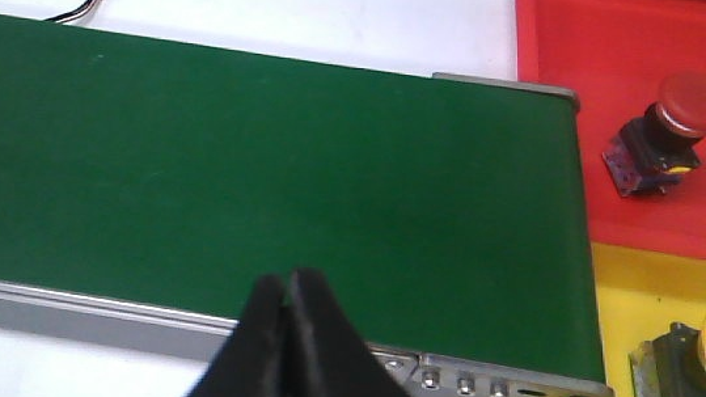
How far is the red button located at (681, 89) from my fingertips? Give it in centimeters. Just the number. 30.9
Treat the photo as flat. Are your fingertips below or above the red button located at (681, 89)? below
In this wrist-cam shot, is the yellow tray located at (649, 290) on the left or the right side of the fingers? right
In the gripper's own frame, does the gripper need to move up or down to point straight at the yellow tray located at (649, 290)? down
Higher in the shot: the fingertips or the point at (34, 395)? the fingertips
